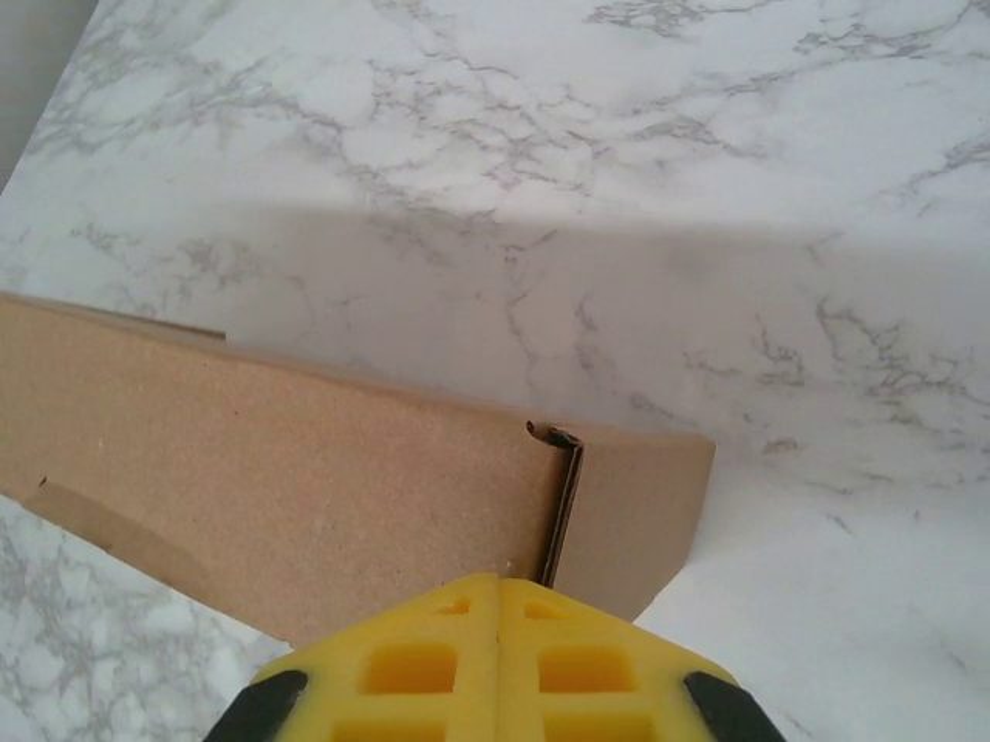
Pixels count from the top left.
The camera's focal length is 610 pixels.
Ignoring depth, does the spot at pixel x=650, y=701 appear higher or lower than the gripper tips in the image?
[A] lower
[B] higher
A
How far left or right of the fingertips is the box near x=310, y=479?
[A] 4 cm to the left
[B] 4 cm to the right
A
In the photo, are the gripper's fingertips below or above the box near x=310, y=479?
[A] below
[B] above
A
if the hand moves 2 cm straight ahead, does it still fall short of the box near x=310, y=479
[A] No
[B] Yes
B
